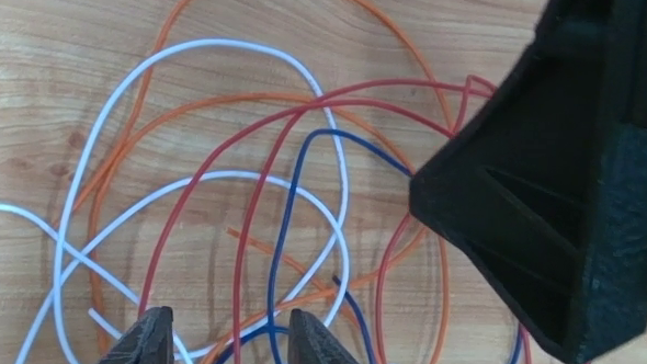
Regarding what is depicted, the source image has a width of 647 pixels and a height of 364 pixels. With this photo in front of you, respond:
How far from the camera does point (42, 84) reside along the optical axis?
0.21m

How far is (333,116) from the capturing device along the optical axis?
25.3 centimetres

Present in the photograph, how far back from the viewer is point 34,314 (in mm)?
194

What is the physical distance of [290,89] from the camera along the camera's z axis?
247 millimetres

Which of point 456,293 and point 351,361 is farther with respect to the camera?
point 456,293

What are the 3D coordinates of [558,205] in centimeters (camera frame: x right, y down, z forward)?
(5.0, 0.6, 16.2)

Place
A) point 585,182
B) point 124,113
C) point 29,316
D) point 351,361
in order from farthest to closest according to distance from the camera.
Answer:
point 124,113 → point 29,316 → point 585,182 → point 351,361

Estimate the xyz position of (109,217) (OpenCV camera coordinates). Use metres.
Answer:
(-0.065, 0.011, 0.210)

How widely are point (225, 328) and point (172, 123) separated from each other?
0.07 meters

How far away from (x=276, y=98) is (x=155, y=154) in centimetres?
4.7

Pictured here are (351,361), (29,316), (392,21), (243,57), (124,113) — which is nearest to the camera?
(351,361)

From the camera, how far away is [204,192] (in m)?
0.23

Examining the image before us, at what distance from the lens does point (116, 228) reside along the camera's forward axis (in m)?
0.21

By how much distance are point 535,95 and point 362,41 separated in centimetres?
11.3

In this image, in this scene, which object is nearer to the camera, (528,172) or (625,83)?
(625,83)

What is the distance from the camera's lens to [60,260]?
20.1cm

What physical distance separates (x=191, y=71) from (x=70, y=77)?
0.04 metres

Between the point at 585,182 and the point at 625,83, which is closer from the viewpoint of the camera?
the point at 625,83

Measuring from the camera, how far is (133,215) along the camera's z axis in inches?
8.40

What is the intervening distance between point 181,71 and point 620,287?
0.15m

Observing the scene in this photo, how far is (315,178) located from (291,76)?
36 millimetres

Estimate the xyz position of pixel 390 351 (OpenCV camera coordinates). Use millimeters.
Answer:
(22, 58, 243)

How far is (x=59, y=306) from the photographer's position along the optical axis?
19.2 centimetres
